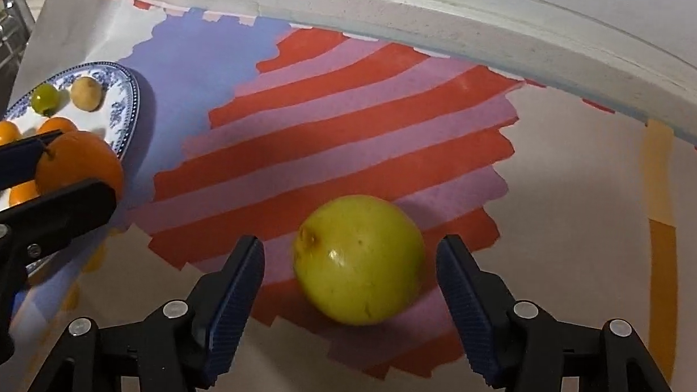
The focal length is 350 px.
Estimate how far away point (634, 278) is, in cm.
12.6
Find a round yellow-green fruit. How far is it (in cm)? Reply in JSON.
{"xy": [359, 258], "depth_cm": 10.4}
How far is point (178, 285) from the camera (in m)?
0.140
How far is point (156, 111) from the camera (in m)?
0.219
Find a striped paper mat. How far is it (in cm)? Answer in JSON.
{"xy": [345, 119], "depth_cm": 20.5}
